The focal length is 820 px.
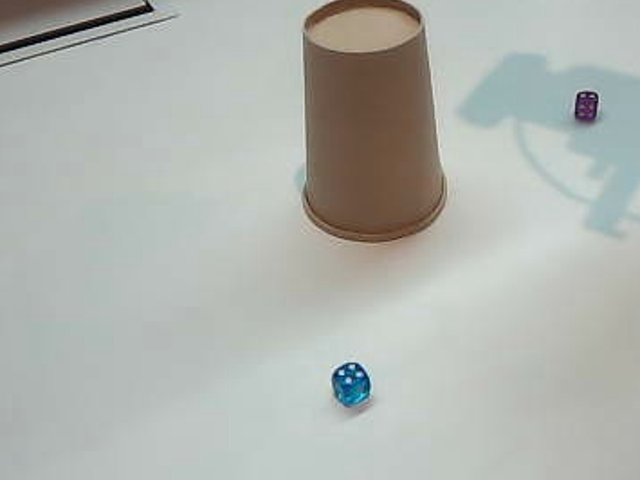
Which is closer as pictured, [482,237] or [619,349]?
[619,349]

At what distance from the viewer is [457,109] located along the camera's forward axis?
46.5cm

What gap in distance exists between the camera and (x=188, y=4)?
595 mm

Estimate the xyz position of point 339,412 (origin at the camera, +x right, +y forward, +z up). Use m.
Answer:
(0.008, 0.314, -0.066)

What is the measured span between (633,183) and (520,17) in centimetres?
18.8

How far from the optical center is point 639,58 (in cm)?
48.9

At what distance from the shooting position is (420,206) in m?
0.385

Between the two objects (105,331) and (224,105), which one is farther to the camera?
(224,105)

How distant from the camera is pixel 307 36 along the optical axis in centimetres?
34.9

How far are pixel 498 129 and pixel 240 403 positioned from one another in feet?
0.719

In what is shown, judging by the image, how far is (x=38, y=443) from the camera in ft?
1.049

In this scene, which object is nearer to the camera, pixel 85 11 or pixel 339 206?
pixel 339 206

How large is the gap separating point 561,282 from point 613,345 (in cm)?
4.0

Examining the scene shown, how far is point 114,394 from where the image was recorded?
33.4 cm

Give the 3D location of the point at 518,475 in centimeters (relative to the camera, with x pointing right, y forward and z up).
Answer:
(7.0, 28.5, -8.4)

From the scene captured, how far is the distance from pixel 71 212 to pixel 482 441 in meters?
0.242

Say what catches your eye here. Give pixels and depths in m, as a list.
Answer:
- dark purple die (588, 103): 0.440 m
- paper cup (374, 118): 0.350 m
- light blue die (350, 387): 0.310 m

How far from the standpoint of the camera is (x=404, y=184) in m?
0.373
